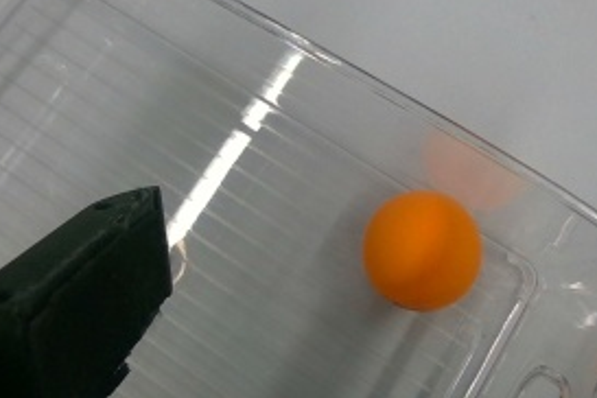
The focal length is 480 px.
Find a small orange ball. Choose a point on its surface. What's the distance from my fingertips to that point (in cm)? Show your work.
Where the fingertips would meet: at (399, 204), depth: about 11.4 cm
Small orange ball: at (423, 248), depth: about 14.9 cm
Forward = object depth - fingertip depth = 14.9 - 11.4 = 3.5 cm
Right of the fingertips: about 1.1 cm
Down from the fingertips: about 1.6 cm
Straight-line distance = sqrt(forward^2 + right^2 + down^2) = sqrt(3.5^2 + 1.1^2 + 1.6^2) = 4.0 cm
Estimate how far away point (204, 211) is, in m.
0.194
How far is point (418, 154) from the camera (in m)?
0.200
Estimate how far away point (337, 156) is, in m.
0.198
